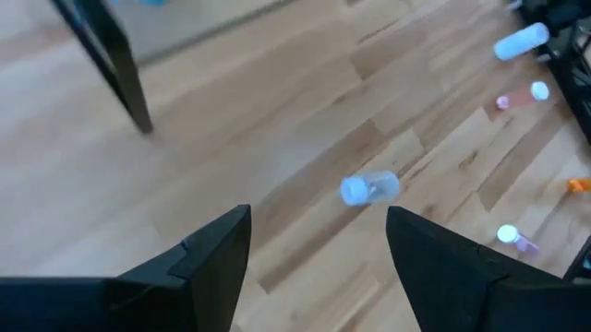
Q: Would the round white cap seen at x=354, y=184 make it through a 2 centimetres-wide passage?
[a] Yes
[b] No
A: b
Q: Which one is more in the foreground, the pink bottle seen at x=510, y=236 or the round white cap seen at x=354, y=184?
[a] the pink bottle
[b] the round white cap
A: b
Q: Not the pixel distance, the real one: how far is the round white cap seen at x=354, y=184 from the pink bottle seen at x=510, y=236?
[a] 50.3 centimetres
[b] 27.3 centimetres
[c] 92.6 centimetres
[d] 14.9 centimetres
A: b
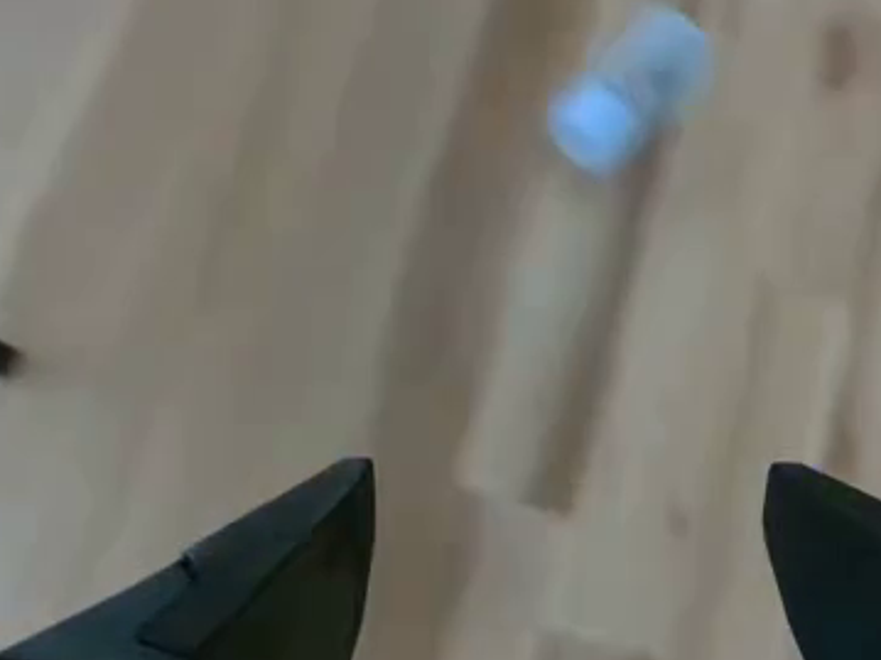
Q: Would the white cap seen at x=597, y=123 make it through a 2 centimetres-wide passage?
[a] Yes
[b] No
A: b
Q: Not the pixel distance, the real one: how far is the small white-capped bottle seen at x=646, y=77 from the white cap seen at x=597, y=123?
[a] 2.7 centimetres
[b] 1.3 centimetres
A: a
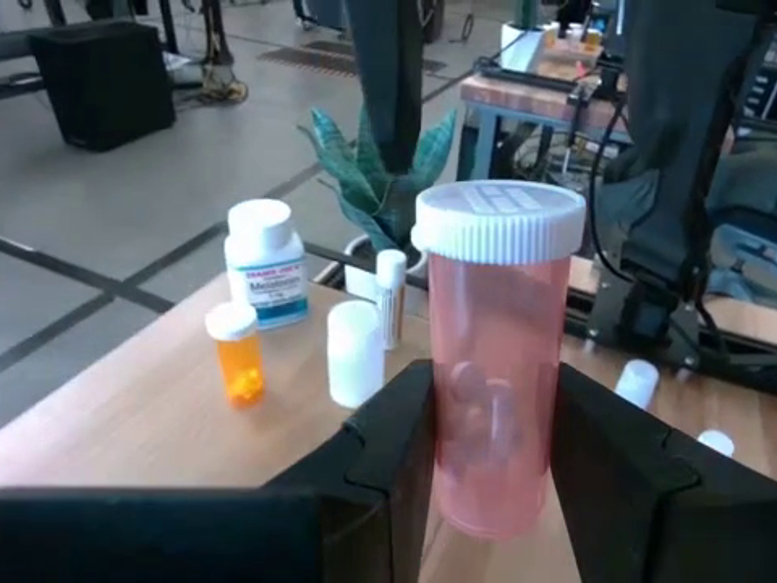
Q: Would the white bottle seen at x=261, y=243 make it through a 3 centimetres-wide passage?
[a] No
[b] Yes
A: a
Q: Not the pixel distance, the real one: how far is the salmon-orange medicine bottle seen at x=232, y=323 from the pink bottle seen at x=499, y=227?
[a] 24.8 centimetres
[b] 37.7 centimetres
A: a
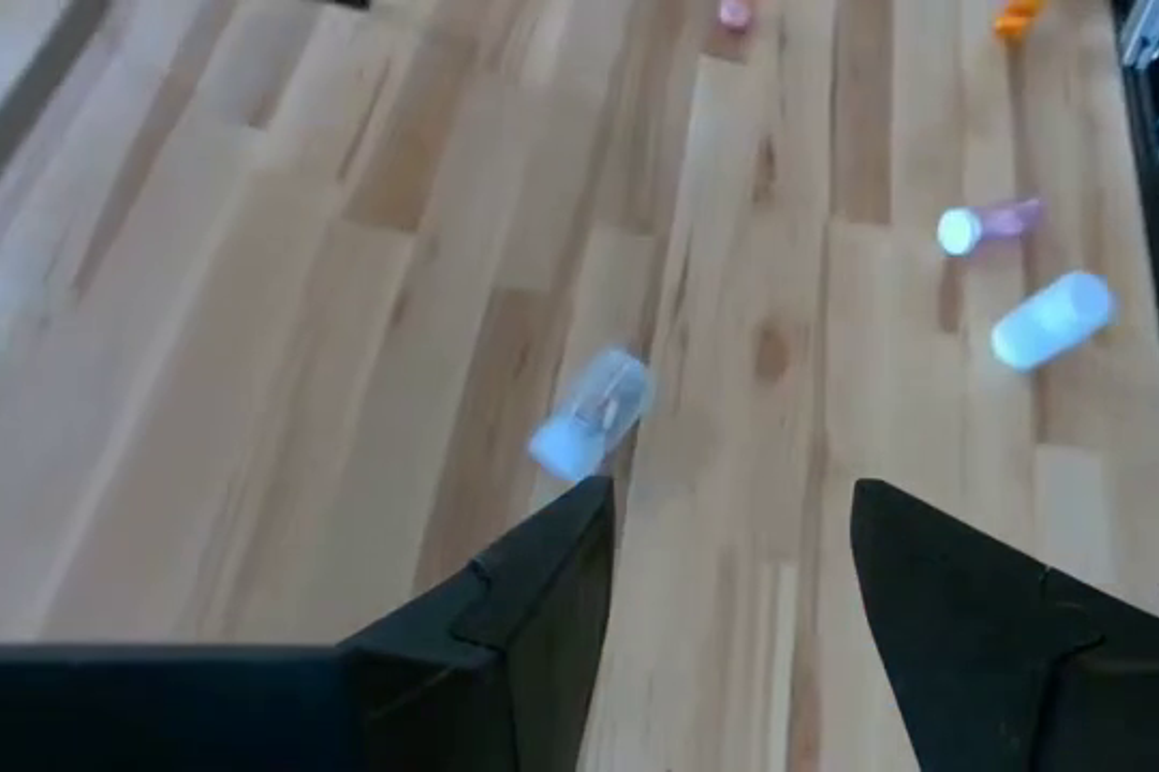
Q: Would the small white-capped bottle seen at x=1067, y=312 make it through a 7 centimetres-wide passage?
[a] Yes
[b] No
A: a
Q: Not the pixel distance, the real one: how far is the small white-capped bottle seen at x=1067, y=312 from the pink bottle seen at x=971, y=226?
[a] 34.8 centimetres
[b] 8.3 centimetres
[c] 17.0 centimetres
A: b
